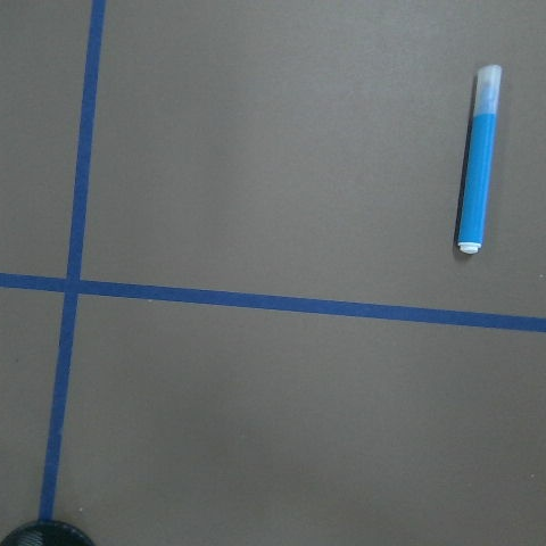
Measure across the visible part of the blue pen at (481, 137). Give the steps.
Real size ≈ 13.6 cm
Edges: (468, 253), (490, 65)
Size in pixels = √((490 - 468)² + (253 - 65)²) = 189 px
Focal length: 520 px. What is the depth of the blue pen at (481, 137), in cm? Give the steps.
Distance = focal length · real size / size in pixels = 520 · 13.6 / 189 = 37.4 cm
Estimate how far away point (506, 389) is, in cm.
37.0
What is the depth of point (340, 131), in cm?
38.3
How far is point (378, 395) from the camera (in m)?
0.37
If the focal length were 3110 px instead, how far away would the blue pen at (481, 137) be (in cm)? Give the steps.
Distance = focal length · real size / size in pixels = 3110 · 13.6 / 189 = 223.8 cm
